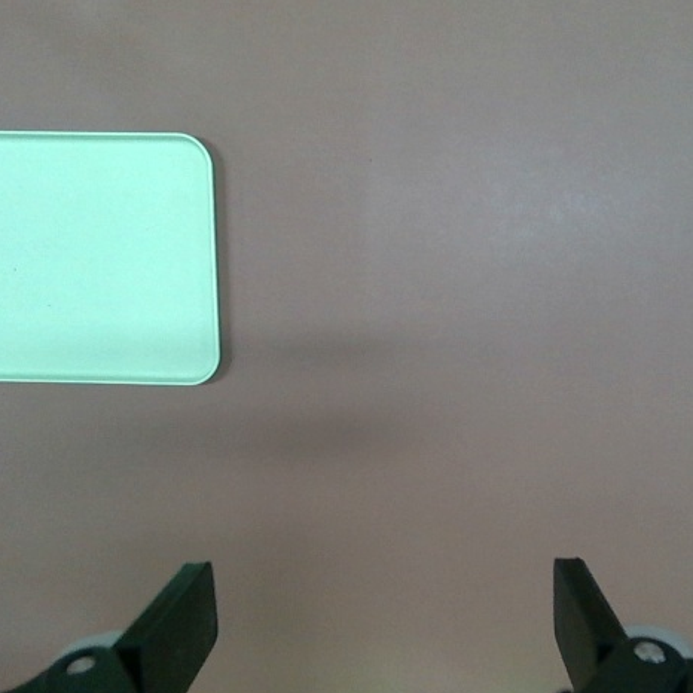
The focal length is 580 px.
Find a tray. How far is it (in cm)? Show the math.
Pixel: (81, 268)
Edge pixels: (81, 133), (81, 381)
Size in pixels = 381 - 133 = 248 px
Physical size ≈ 26.6 cm
Depth = focal length * physical size / size in pixels = 580 * 26.6 / 248 = 62.2 cm
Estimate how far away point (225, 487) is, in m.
0.659
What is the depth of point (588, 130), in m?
0.586
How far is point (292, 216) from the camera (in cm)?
60.8
